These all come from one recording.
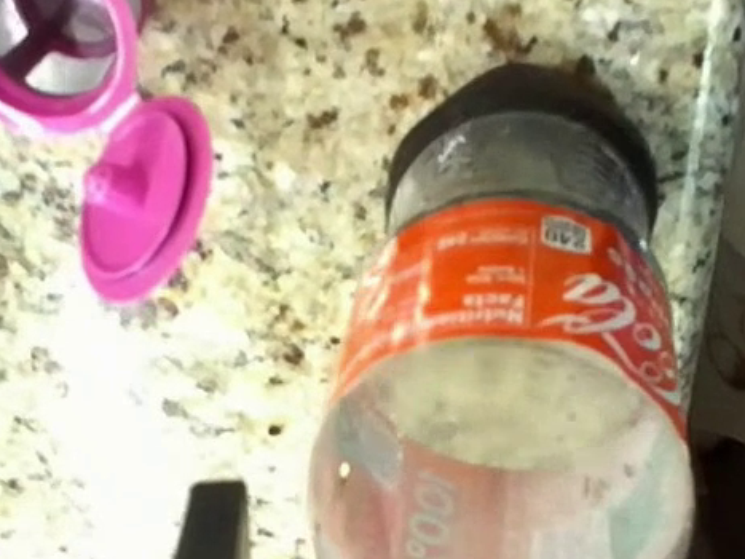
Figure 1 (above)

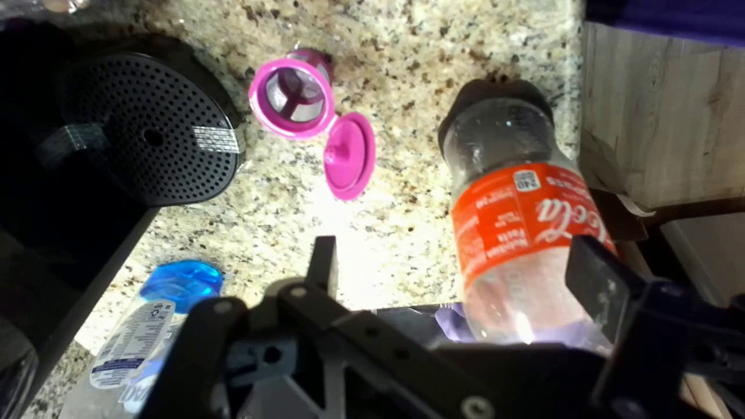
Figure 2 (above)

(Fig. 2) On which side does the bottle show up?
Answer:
Left
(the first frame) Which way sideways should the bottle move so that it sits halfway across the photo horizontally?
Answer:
Left
